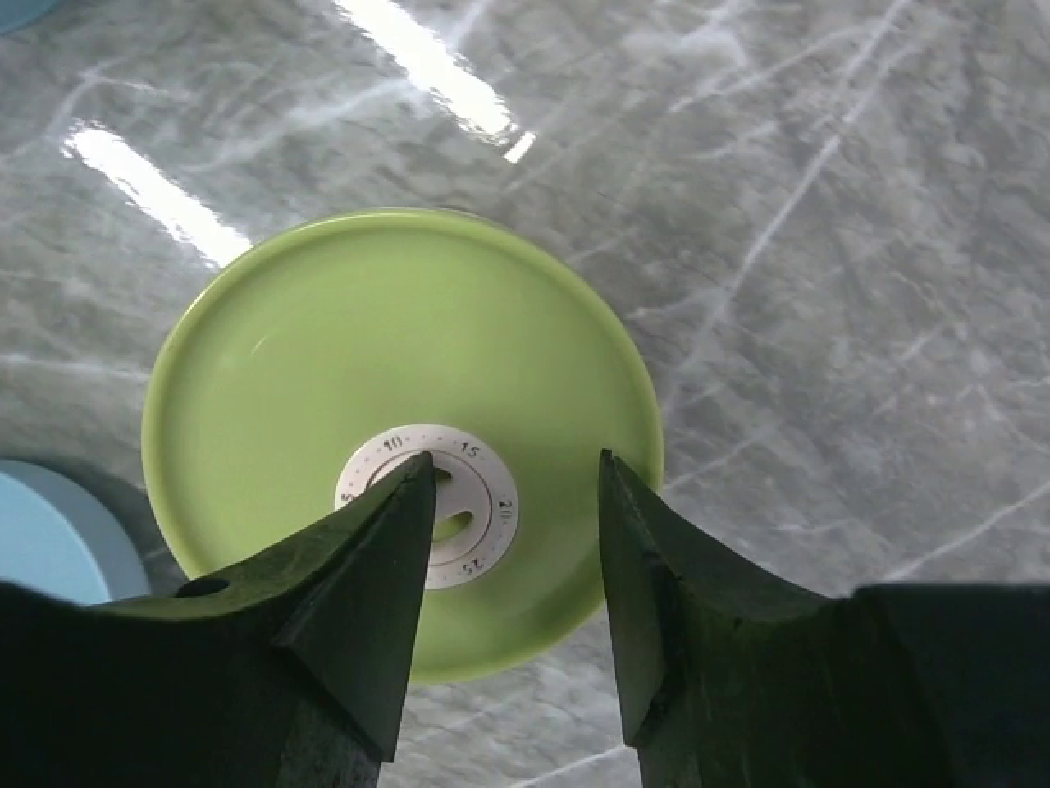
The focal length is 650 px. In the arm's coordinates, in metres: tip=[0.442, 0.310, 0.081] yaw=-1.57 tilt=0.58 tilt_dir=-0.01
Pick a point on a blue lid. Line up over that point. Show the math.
Blue lid: pixel (89, 542)
Spot straight below the gripper: (513, 470)
Error right in the picture ≈ -0.133 m
Error up in the picture ≈ -0.040 m
Picture right, in the arm's axes = (cos(yaw), sin(yaw)) = (cos(-1.57), sin(-1.57)) = (0.001, -1.000)
Picture up, in the arm's axes = (-sin(yaw), cos(yaw)) = (1.000, 0.001)
Move = error right × picture right + error up × picture up = -0.133 × (0.001, -1.000) + (-0.040) × (1.000, 0.001) = (-0.040, 0.133) m
Goal = tip + move = (0.442, 0.310) + (-0.040, 0.133) = (0.402, 0.443) m
Length of the move = √((-0.040)² + 0.133²) = 0.139 m
Lined up before moving (within 0.02 m)? 0.139 ≥ 0.02, so no
